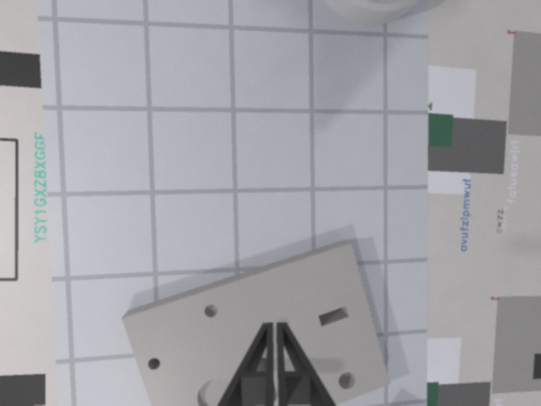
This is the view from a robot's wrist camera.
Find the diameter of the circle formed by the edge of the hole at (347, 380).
1.2 centimeters
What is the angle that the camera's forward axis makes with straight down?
8°
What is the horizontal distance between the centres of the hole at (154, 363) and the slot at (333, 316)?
12.2 centimeters
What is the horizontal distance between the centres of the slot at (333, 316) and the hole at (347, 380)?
4.7 centimeters
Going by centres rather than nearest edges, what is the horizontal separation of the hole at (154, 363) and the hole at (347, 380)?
13.1 centimeters
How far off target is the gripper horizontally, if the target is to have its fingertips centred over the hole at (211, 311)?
4.0 centimeters
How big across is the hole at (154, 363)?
0.8 centimeters
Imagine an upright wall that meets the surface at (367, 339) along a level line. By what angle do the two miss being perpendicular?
0°
